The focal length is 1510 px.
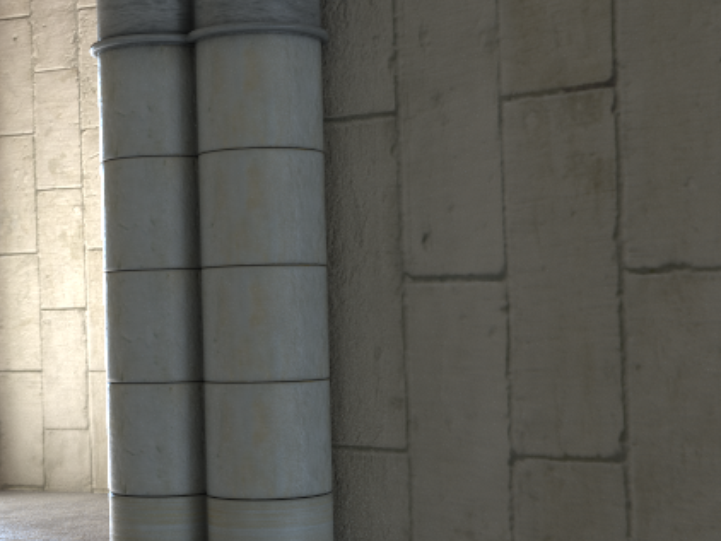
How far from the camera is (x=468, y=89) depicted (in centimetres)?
295

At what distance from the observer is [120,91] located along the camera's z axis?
3.11 m

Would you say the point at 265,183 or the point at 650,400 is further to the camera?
the point at 265,183

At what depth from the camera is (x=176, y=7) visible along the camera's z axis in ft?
10.2

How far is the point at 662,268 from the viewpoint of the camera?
268 centimetres

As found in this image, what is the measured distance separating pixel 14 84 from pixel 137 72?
19.0 feet

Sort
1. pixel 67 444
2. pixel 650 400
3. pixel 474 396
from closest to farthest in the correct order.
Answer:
1. pixel 650 400
2. pixel 474 396
3. pixel 67 444

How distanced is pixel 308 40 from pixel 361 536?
1020mm

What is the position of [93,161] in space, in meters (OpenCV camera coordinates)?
(-1.49, -0.61, 8.41)

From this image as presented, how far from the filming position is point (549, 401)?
282 cm

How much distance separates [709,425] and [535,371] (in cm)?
36

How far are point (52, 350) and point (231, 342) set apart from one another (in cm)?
571

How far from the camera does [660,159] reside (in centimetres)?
268

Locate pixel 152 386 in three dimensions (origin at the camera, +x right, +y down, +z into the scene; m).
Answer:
(-0.42, 0.24, 3.07)

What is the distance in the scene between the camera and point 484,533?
2916 millimetres

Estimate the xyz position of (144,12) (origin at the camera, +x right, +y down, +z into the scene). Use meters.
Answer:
(-0.44, -0.52, 3.09)

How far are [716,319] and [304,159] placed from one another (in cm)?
89

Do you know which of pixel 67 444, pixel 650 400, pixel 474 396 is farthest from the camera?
pixel 67 444

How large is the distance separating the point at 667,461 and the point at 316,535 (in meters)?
0.74

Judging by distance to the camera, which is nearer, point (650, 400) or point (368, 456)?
point (650, 400)

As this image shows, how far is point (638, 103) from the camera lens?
271cm

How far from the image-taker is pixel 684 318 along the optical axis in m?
2.65
